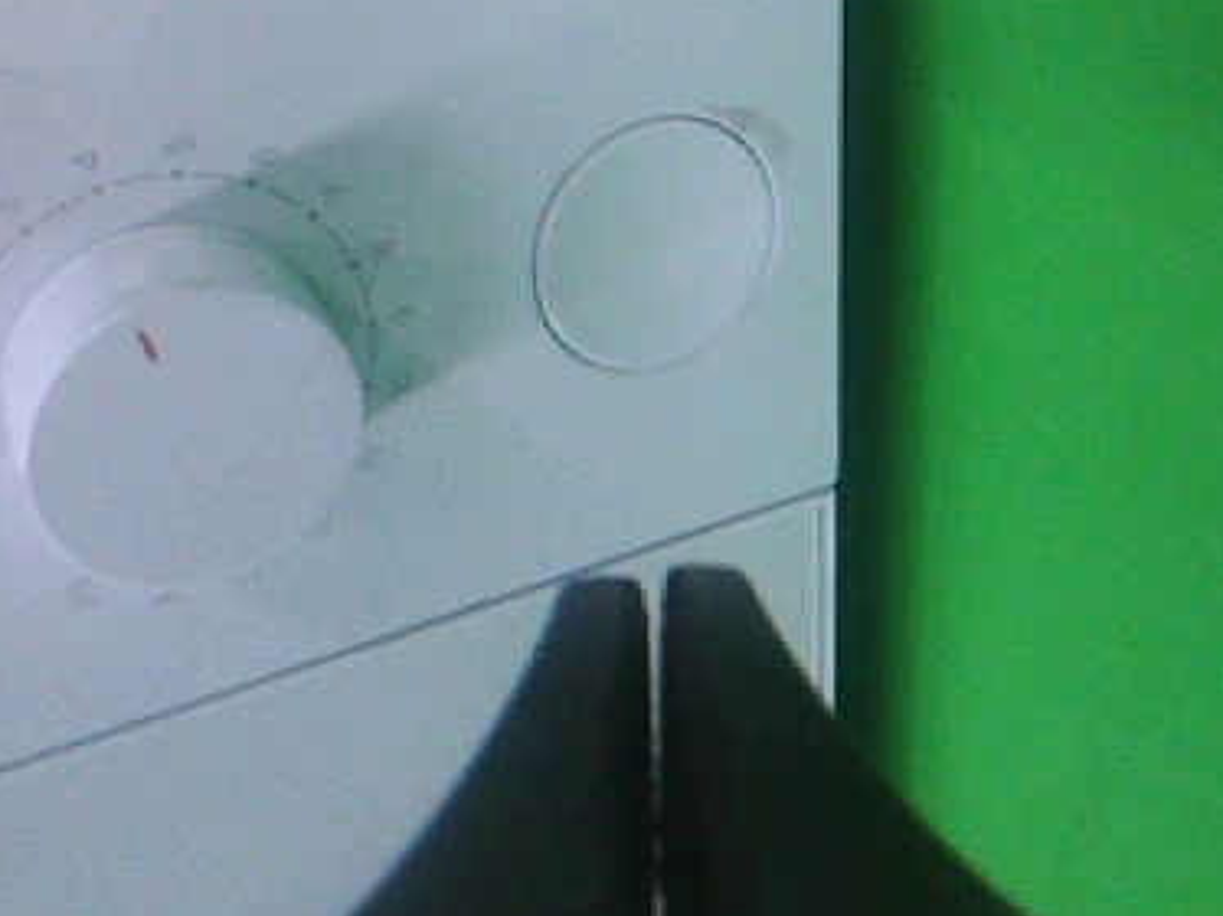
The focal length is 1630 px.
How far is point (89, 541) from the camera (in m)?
0.177
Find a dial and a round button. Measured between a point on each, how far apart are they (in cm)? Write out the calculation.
Dial: pixel (191, 413), depth ≈ 17.6 cm
Round button: pixel (655, 240), depth ≈ 21.2 cm
Gap in the image plane ≈ 5.4 cm
Depth gap = 21.2 - 17.6 = 3.6 cm
Total distance = sqrt(gap in the image plane^2 + depth gap^2) = sqrt(5.4^2 + 3.6^2) = 6.5 cm
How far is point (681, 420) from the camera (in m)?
0.225
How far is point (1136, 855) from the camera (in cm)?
22.6
